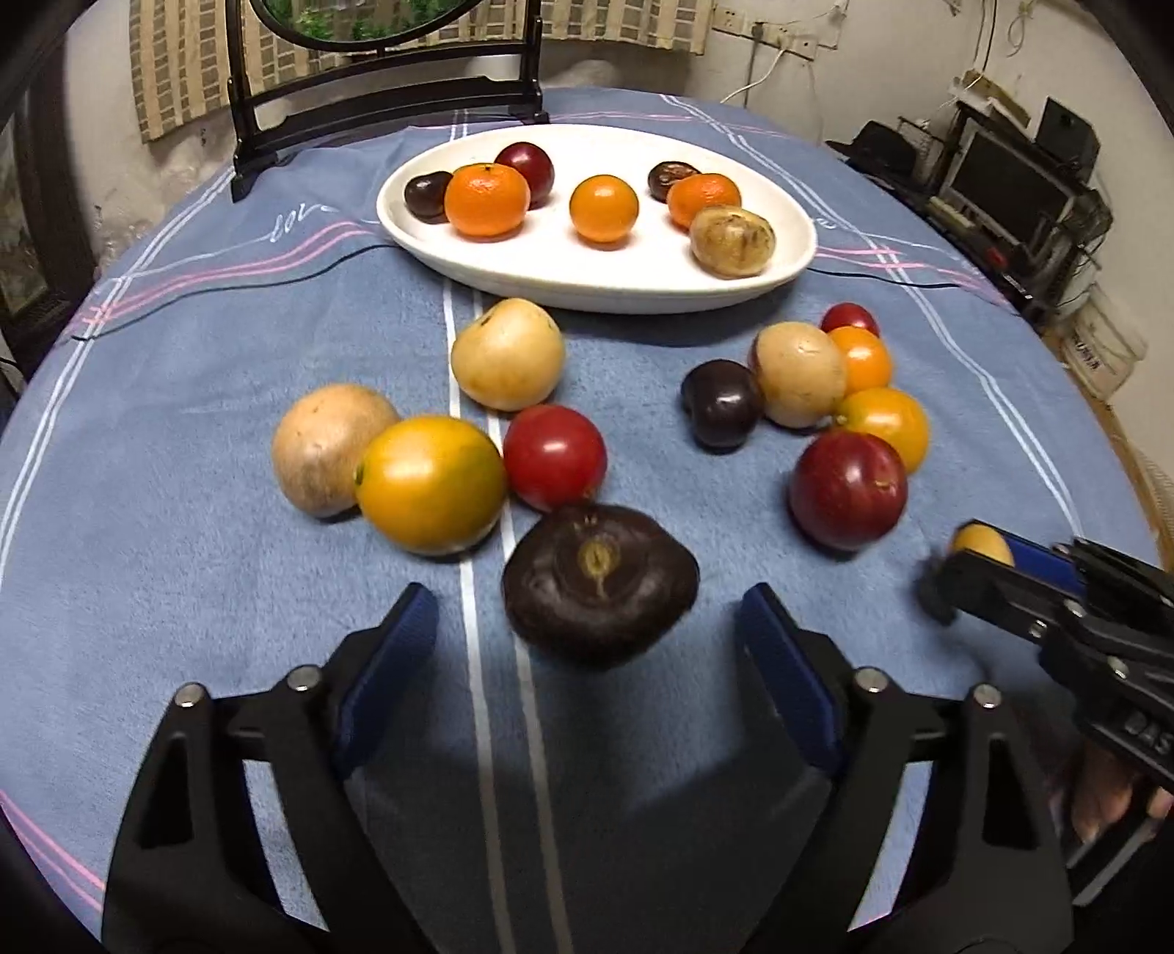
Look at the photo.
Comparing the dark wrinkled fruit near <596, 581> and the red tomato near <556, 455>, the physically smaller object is the red tomato.
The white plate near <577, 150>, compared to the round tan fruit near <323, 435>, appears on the right side in the image.
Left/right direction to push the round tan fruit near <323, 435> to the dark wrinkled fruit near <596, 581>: right.
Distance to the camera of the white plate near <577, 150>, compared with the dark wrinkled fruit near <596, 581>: farther.
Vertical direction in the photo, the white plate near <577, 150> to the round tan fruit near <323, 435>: down.
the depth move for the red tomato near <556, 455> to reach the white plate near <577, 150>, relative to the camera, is farther
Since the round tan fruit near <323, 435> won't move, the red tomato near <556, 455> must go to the left in the image to meet it.
